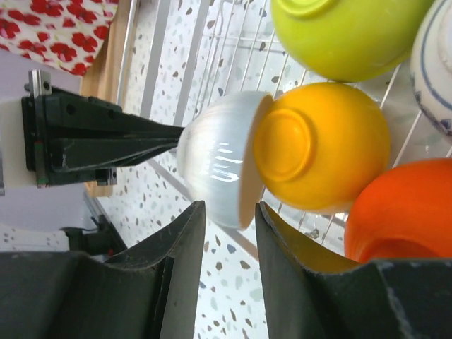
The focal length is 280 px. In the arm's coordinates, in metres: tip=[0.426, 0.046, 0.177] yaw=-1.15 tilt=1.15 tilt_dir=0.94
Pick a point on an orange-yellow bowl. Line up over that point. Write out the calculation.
Orange-yellow bowl: pixel (321, 145)
Going straight down, the gripper lands at: (299, 201)
Error right in the picture ≈ 0.019 m
Error up in the picture ≈ 0.038 m
Picture right, in the arm's axes = (cos(yaw), sin(yaw)) = (cos(-1.15), sin(-1.15)) = (0.408, -0.913)
Picture up, in the arm's axes = (-sin(yaw), cos(yaw)) = (0.913, 0.408)
Move = error right × picture right + error up × picture up = 0.019 × (0.408, -0.913) + 0.038 × (0.913, 0.408) = (0.042, -0.002) m
Goal = tip + move = (0.426, 0.046) + (0.042, -0.002) = (0.468, 0.044) m
Length of the move = √(0.042² + (-0.002)²) = 0.042 m
Already lined up (within 0.02 m)? 0.042 ≥ 0.02, so no
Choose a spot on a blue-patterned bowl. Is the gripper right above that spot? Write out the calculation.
Blue-patterned bowl: pixel (435, 78)
Going straight down, the gripper lands at: (299, 201)
Error right in the picture ≈ 0.080 m
Error up in the picture ≈ 0.064 m
Picture right, in the arm's axes = (cos(yaw), sin(yaw)) = (cos(-1.15), sin(-1.15)) = (0.408, -0.913)
Picture up, in the arm's axes = (-sin(yaw), cos(yaw)) = (0.913, 0.408)
Move = error right × picture right + error up × picture up = 0.080 × (0.408, -0.913) + 0.064 × (0.913, 0.408) = (0.091, -0.047) m
Goal = tip + move = (0.426, 0.046) + (0.091, -0.047) = (0.517, -0.001) m
Length of the move = √(0.091² + (-0.047)²) = 0.102 m
Lined up (within 0.02 m)? 0.102 ≥ 0.02, so no
